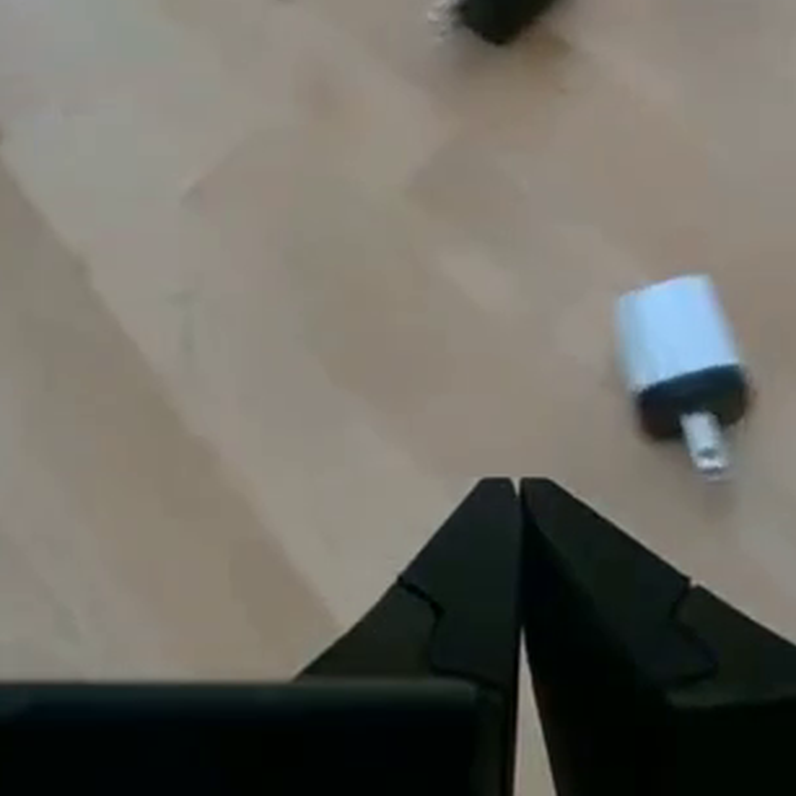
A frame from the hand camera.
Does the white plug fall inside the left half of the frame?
no
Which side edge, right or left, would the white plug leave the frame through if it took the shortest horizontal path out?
right
